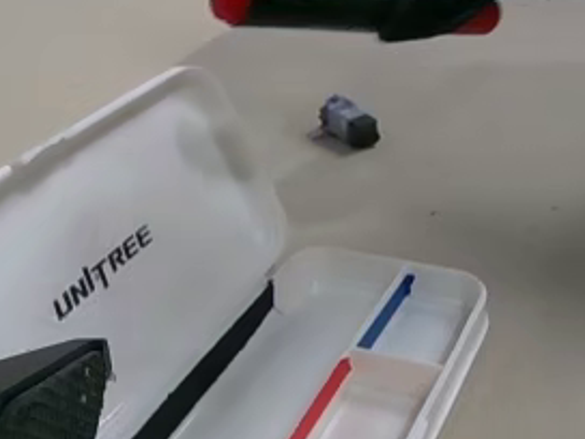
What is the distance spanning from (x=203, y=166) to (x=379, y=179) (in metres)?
0.130

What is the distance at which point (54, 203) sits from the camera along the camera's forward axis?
293 millimetres

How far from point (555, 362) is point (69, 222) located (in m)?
0.185

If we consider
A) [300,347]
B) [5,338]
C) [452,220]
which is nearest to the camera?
[5,338]

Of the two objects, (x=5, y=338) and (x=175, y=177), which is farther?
(x=175, y=177)

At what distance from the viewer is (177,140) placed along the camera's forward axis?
0.345 m

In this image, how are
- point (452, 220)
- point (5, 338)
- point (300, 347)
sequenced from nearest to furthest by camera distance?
point (5, 338) → point (300, 347) → point (452, 220)

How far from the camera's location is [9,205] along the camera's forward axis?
28.0 cm

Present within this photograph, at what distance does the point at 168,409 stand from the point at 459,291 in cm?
12.9

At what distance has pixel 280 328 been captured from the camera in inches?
13.19

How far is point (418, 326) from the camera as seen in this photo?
0.335m

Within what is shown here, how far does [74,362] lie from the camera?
0.096 meters

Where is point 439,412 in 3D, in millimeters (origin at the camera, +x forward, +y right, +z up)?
(289, 52, -67)

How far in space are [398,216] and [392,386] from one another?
0.136 metres

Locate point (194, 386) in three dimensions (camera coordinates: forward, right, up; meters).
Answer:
(0.302, -0.035, -0.060)

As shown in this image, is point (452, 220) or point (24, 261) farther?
point (452, 220)

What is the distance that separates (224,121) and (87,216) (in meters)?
0.089

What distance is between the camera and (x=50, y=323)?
0.276 m

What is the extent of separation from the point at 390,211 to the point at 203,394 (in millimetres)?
160

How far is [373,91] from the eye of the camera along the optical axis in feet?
1.813

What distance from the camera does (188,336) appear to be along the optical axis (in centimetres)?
31.9

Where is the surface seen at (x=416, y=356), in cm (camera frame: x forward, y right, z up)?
(31.7, 4.7, -5.2)

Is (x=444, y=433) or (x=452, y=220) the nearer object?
(x=444, y=433)
